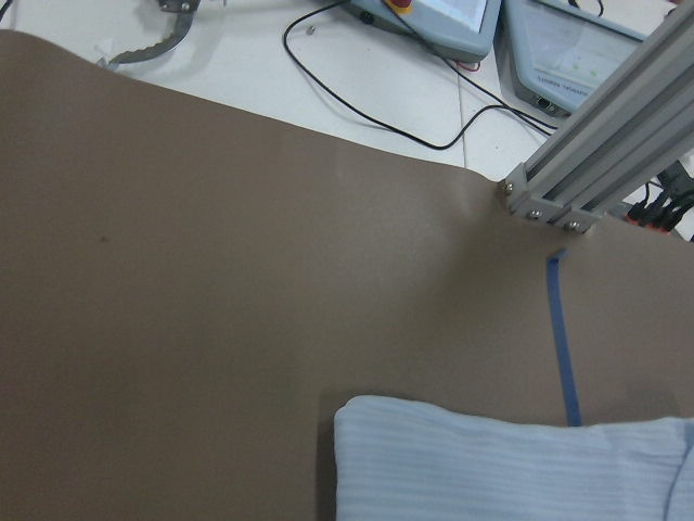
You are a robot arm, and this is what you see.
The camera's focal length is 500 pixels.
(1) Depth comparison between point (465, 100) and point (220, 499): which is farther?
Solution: Point (465, 100).
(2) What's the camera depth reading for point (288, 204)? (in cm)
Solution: 30cm.
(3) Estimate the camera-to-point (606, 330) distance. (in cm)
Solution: 34cm.
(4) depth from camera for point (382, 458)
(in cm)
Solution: 24cm.
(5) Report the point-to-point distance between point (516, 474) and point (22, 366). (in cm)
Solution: 24cm.
